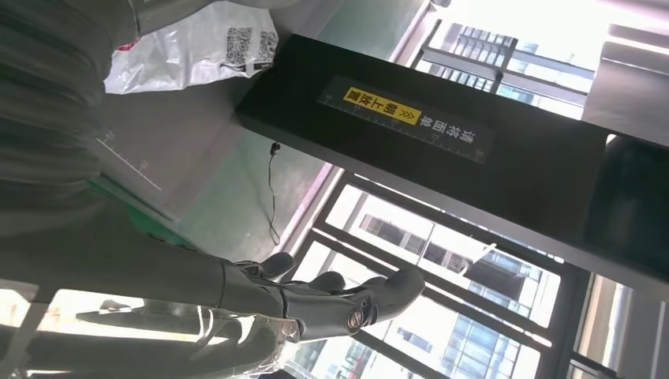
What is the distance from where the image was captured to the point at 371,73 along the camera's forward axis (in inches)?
15.04

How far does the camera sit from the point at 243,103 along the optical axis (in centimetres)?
40.2

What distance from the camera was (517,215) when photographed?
1.027 feet

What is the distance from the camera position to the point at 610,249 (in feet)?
0.978

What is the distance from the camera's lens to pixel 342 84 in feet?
1.254

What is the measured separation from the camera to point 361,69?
15.15 inches
